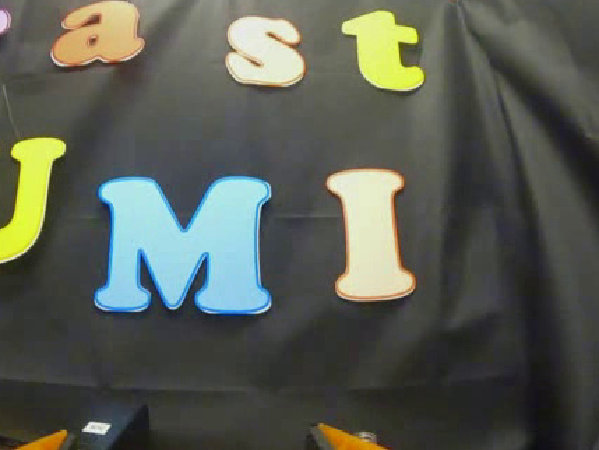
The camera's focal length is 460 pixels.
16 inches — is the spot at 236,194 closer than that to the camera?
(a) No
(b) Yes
a
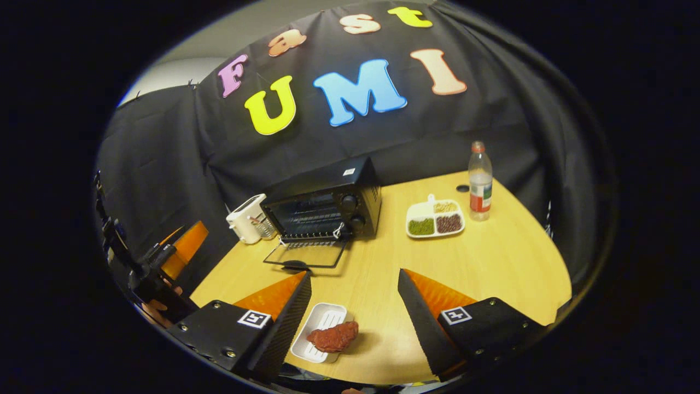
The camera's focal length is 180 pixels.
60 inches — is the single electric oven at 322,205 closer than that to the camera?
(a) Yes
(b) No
a
